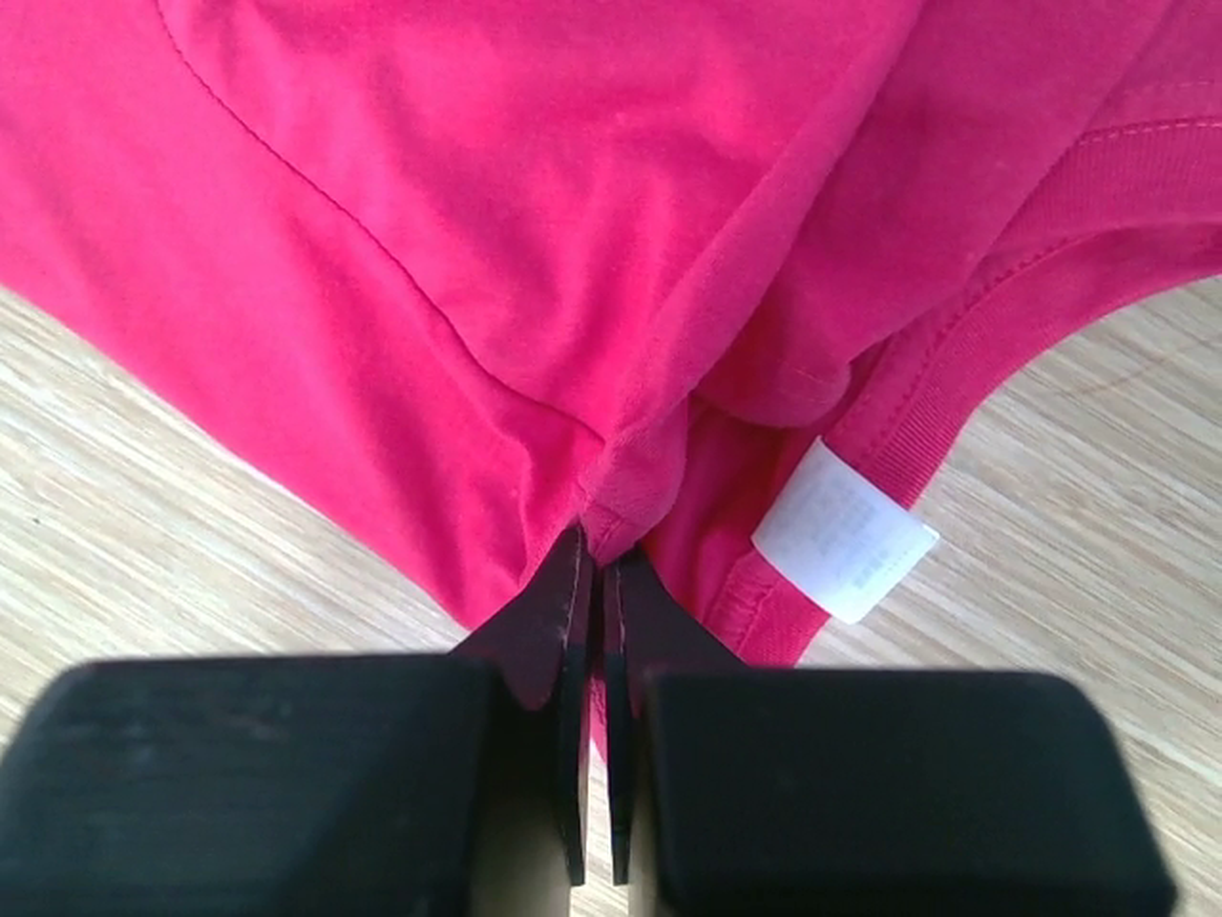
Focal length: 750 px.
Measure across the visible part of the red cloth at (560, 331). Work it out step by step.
Physical span ≈ 23.5 cm
Opposite edges: (79, 331), (1070, 331)
Span in the image = 1070 - 79 = 991 px
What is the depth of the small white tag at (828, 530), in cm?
14.6
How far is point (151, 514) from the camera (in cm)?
21.6
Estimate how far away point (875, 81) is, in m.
0.134
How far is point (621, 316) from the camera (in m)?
0.157
